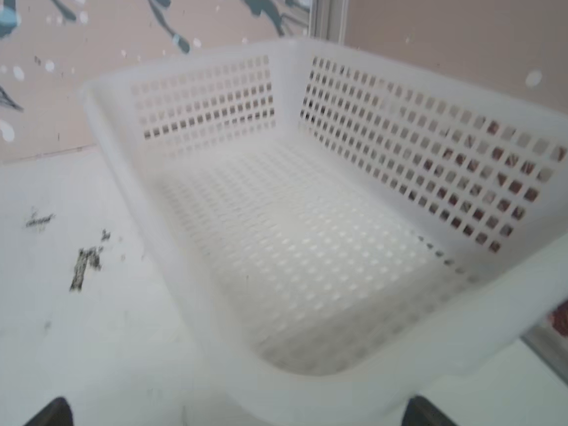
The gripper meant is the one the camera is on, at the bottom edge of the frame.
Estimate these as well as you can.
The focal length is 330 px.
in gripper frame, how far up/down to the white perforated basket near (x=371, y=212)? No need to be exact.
down: 0.04 m

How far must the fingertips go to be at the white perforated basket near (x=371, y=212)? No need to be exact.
0.25 m

